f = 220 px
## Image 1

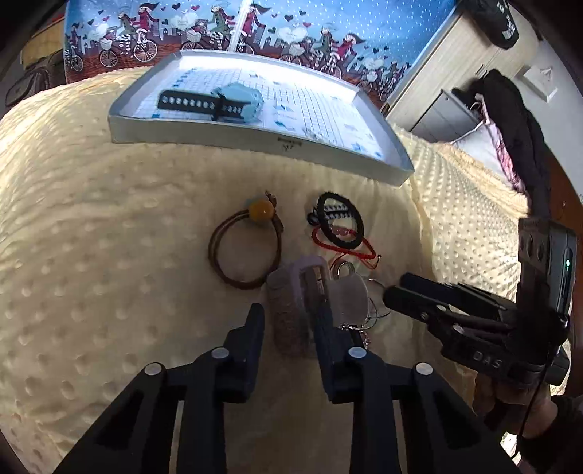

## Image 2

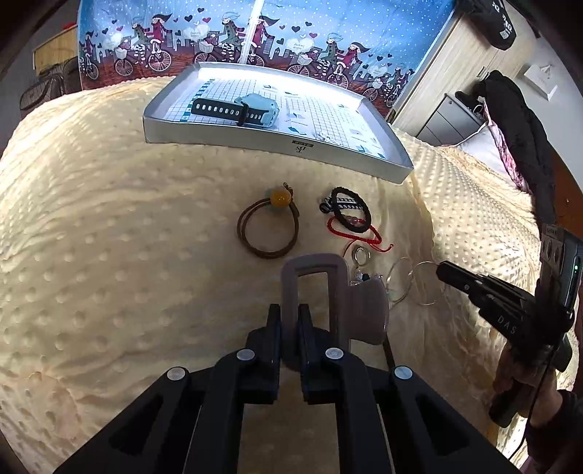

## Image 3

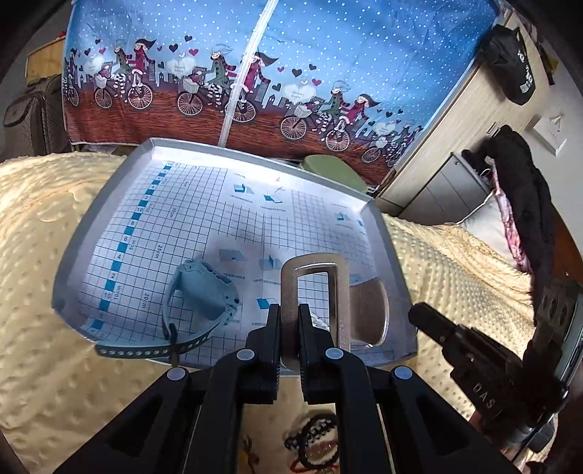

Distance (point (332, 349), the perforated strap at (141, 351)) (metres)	0.106
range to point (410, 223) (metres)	0.500
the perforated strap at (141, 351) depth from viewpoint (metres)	0.100
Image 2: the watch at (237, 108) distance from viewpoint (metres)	0.181
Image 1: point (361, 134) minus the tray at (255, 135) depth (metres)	0.112
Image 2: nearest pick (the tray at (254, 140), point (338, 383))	point (338, 383)
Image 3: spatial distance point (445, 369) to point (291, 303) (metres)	0.306
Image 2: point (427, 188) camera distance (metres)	0.315
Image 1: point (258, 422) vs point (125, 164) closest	point (258, 422)
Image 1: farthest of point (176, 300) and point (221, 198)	point (221, 198)
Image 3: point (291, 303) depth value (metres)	0.116
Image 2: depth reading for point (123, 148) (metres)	0.168
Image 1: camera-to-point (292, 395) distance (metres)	0.120
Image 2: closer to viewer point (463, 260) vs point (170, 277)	point (170, 277)
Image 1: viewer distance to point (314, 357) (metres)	0.133
